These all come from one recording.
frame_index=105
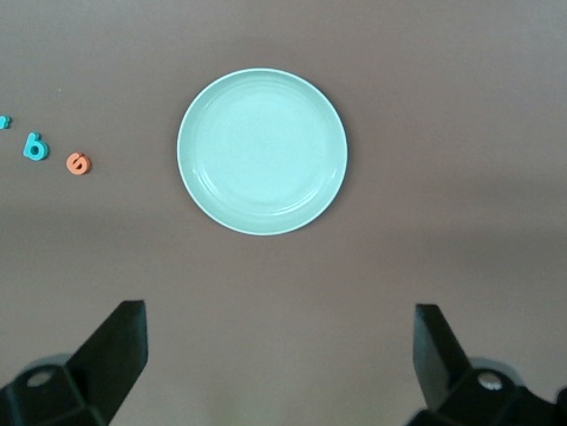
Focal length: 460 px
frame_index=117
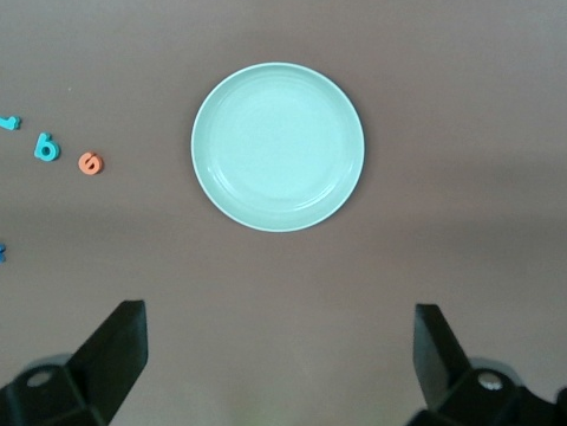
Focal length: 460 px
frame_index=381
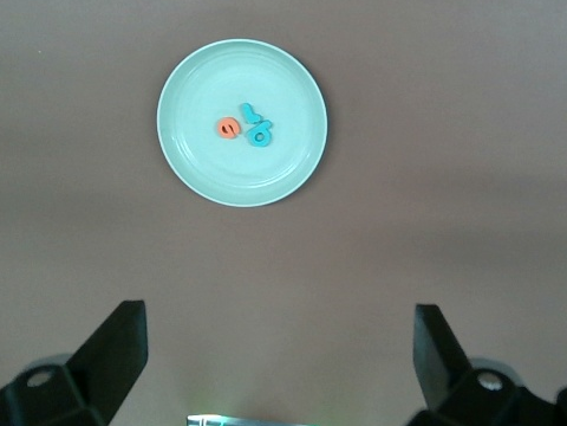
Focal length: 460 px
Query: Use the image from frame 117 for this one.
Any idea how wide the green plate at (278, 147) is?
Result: About 200 mm across.
